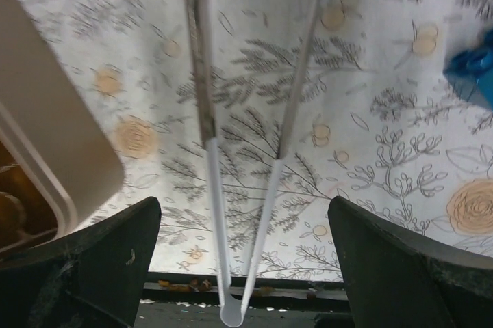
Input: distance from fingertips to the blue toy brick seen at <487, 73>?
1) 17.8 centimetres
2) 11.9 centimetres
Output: 2
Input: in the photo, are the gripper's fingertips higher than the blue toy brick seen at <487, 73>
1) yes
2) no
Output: 2
